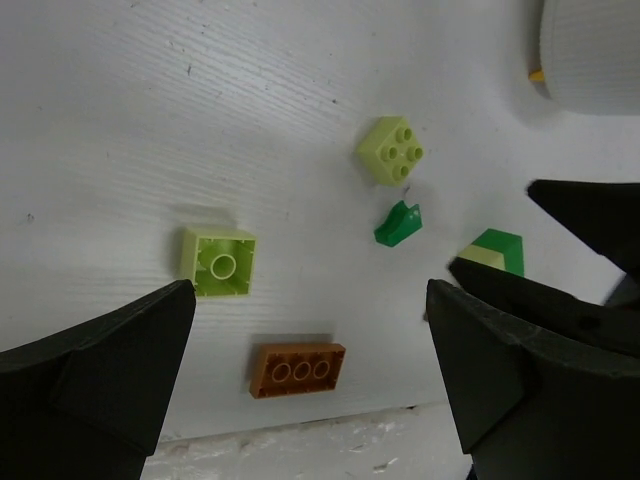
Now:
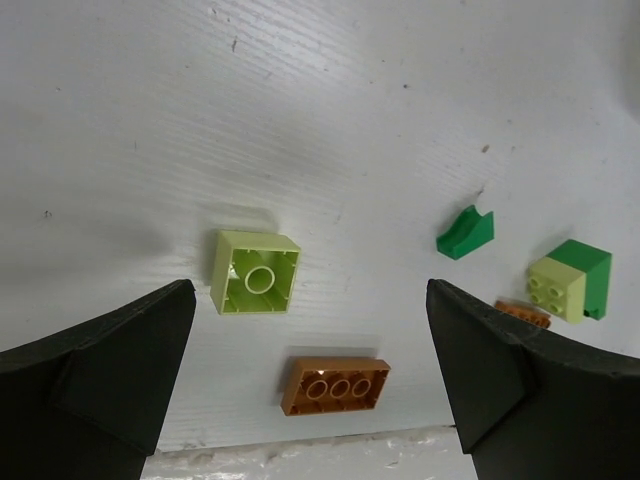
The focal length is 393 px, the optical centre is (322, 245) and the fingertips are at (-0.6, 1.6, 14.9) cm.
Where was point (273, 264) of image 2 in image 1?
[234, 252]
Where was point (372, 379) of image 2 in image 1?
[330, 360]
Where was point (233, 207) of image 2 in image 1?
[195, 207]
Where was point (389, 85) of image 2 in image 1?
[320, 101]
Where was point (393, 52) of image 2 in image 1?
[321, 74]
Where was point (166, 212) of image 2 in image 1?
[136, 212]
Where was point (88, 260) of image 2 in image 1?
[67, 258]
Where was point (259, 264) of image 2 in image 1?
[222, 252]
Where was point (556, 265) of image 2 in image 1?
[480, 250]
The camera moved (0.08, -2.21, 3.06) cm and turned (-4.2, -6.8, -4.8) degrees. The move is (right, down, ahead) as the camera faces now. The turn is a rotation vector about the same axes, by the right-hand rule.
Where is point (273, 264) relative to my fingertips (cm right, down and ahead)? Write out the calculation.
Match in image 1: (234, 252)
Lens distortion: small
Without the rotation = (234, 252) rotated by (4.2, 6.8, 4.8) degrees = (283, 218)
Shift in y = 218 - 264 = -46 px
Pixels from centre = 218 - 245 = -27 px
Depth = (focal length * move down - pixels from centre * move ahead) / shift = (393 * (-2.21) - (-27) * 3.06) / (-46) = (-868.53 - (-82.62)) / (-46) = -785.91 / (-46) = 17.1 cm
Right of the camera = (x - centre x) * depth / focal length = (273 - 322) * 17.1 / 393 = -2.1 cm
Down from the camera = (y - centre y) * depth / focal length = (264 - 245) * 17.1 / 393 = 0.8 cm
From the fingertips = (right, down, depth) - fingertips = (-2.1, 0.8, 17.1) - (-0.6, 1.6, 14.9) = (-1.5, -0.8, 2.2) cm
Would the fingertips close on that exact spot? no
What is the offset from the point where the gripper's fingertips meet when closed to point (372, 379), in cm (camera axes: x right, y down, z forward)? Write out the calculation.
Match in image 1: (330, 360)
Lens distortion: small
Without the rotation = (330, 360) rotated by (4.2, 6.8, 4.8) degrees = (368, 332)
Shift in y = 332 - 379 = -47 px
Pixels from centre = 332 - 245 = 87 px
Depth = (focal length * move down - pixels from centre * move ahead) / shift = (393 * (-2.21) - 87 * 3.06) / (-47) = (-868.53 - 266.22) / (-47) = -1134.75 / (-47) = 24.1 cm
Right of the camera = (x - centre x) * depth / focal length = (372 - 322) * 24.1 / 393 = 3.1 cm
Down from the camera = (y - centre y) * depth / focal length = (379 - 245) * 24.1 / 393 = 8.2 cm
From the fingertips = (right, down, depth) - fingertips = (3.1, 8.2, 24.1) - (-0.6, 1.6, 14.9) = (3.7, 6.6, 9.2) cm
Would the fingertips close on that exact spot? no
